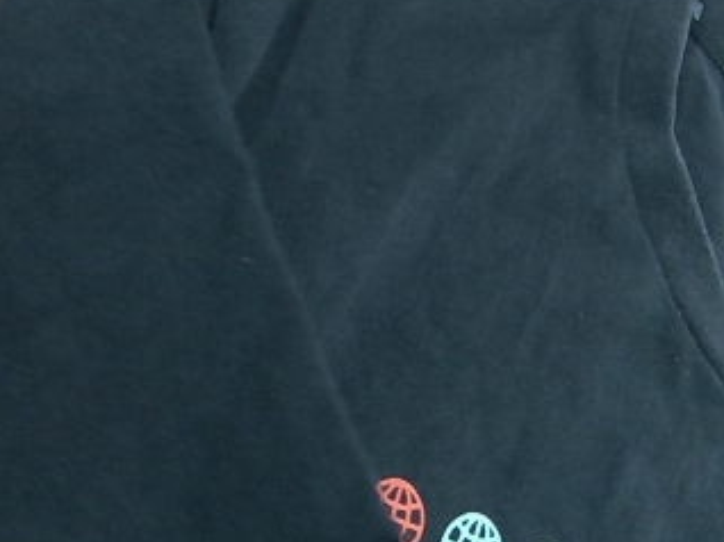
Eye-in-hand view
In camera coordinates, pixel (158, 185) has a depth of 21.6 cm.
Straight-line distance, pixel (499, 458) to pixel (133, 108): 11.9 cm.
The scene depth at pixel (499, 458) is 25.6 cm.
Pixel (105, 244) is at a depth of 21.1 cm.
Pixel (105, 244) lies at a distance from pixel (506, 153) of about 10.3 cm.
